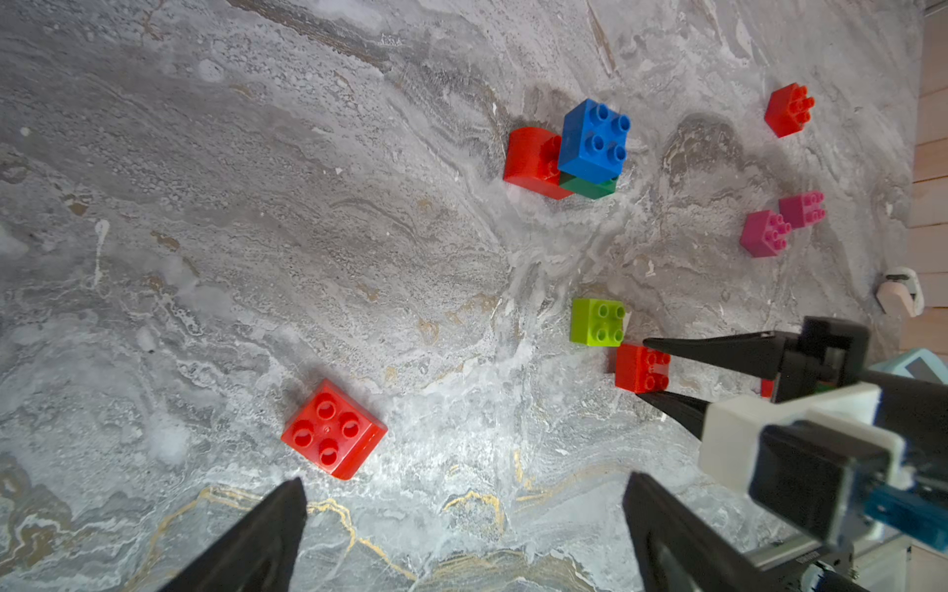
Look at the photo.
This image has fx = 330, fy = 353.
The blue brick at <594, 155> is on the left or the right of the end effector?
right
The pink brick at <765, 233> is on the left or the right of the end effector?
right
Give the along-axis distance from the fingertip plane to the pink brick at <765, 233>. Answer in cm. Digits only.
23.9
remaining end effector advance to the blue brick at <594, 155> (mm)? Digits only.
133
